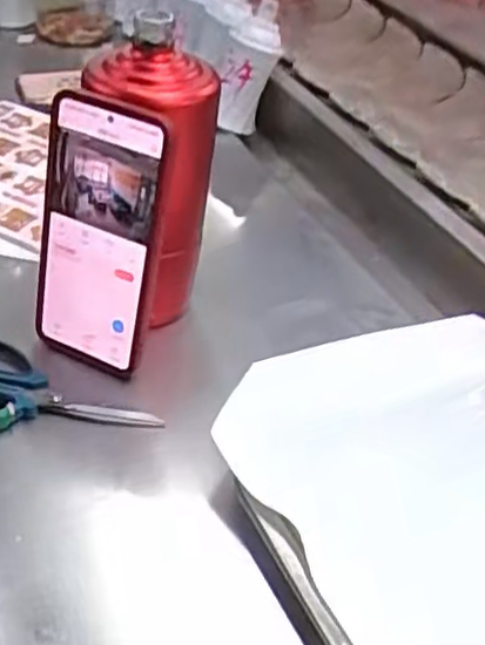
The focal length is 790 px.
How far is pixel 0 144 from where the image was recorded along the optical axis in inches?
30.84

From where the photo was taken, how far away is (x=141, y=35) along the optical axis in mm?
500

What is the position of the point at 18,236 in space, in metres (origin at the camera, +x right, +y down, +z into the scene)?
(-0.184, -0.070, 0.650)

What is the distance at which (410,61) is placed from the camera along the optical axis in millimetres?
993

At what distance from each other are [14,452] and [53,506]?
0.05 metres

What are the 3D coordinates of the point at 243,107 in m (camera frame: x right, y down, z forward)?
(-0.002, -0.228, 0.899)

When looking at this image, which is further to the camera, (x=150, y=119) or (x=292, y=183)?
(x=292, y=183)

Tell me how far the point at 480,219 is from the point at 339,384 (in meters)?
0.26

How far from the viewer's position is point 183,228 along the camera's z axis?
0.54m

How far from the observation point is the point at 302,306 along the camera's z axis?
2.068 feet

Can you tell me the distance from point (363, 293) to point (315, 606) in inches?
12.25

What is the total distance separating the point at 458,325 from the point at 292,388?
0.464 ft

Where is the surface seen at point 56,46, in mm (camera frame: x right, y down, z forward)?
(-244, -354, 1069)

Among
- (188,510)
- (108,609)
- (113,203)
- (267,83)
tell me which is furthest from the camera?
(267,83)

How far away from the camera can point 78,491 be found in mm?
450

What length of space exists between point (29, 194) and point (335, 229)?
0.29 metres

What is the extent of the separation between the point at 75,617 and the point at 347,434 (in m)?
0.21

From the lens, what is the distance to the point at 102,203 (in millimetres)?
494

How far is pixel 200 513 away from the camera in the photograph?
1.476ft

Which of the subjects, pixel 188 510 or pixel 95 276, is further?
pixel 95 276

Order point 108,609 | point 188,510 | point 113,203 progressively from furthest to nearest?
point 113,203, point 188,510, point 108,609

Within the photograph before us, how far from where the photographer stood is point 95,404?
50.0 cm

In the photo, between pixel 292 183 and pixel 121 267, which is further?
pixel 292 183
